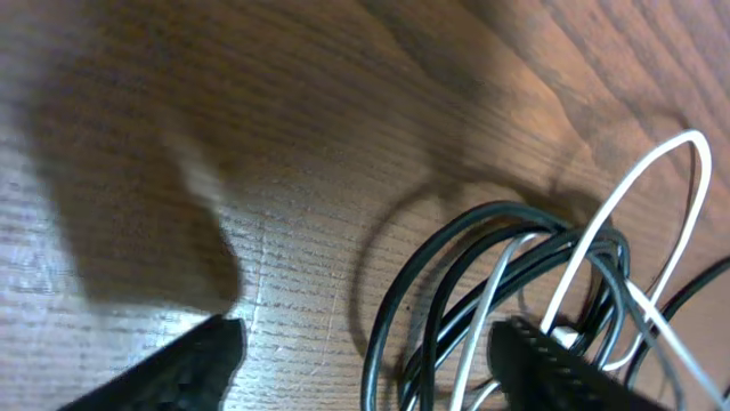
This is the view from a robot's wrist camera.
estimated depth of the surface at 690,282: 8.5 in.
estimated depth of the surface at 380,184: 4.3 in.
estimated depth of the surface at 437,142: 4.4 in.
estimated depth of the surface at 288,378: 4.8 in.
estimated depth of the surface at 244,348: 4.3 in.
